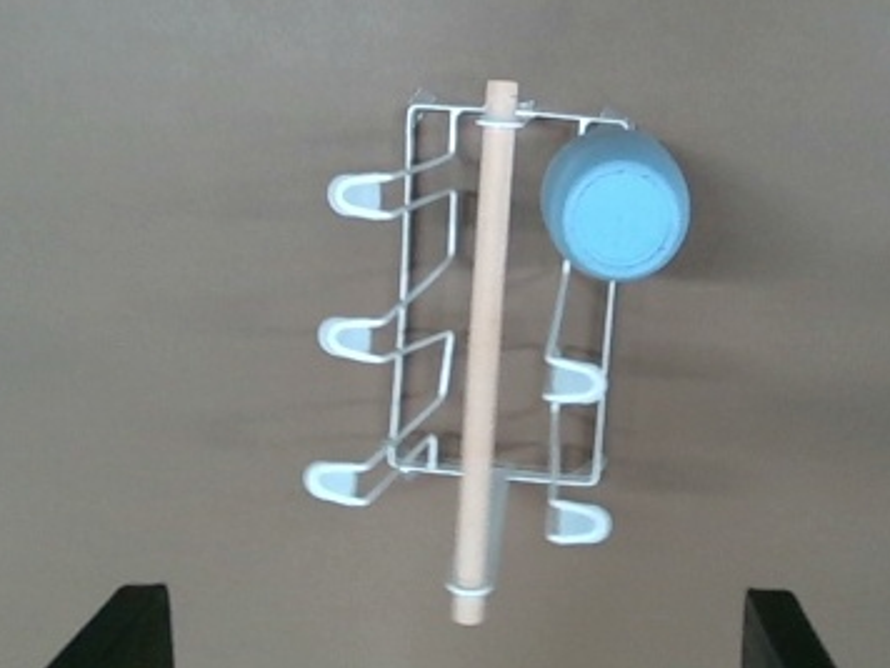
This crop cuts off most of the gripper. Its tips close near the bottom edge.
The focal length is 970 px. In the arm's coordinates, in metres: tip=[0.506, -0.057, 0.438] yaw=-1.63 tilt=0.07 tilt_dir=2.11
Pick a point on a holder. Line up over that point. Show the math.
Holder: pixel (486, 344)
Going straight down, the gripper lands at: (545, 288)
Error right in the image ≈ -0.020 m
Error up in the image ≈ 0.001 m
Image right, in the arm's axes = (cos(yaw), sin(yaw)) = (cos(-1.63), sin(-1.63)) = (-0.059, -0.998)
Image up, in the arm's axes = (-sin(yaw), cos(yaw)) = (0.998, -0.059)
Move = error right × image right + error up × image up = -0.020 × (-0.059, -0.998) + 0.001 × (0.998, -0.059) = (0.002, 0.020) m
Target = tip + move = (0.506, -0.057) + (0.002, 0.020) = (0.508, -0.037) m
Length of the move = √(0.002² + 0.020²) = 0.02010 m
Lined up already (within 0.02 m)? 0.02010 ≥ 0.02, so no
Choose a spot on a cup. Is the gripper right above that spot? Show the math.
Cup: pixel (618, 201)
Going straight down, the gripper lands at: (545, 288)
Error right in the image ≈ 0.038 m
Error up in the image ≈ 0.061 m
Image right, in the arm's axes = (cos(yaw), sin(yaw)) = (cos(-1.63), sin(-1.63)) = (-0.059, -0.998)
Image up, in the arm's axes = (-sin(yaw), cos(yaw)) = (0.998, -0.059)
Move = error right × image right + error up × image up = 0.038 × (-0.059, -0.998) + 0.061 × (0.998, -0.059) = (0.059, -0.042) m
Target = tip + move = (0.506, -0.057) + (0.059, -0.042) = (0.565, -0.099) m
Length of the move = √(0.059² + (-0.042)²) = 0.072 m
Lined up (within 0.02 m)? 0.072 ≥ 0.02, so no
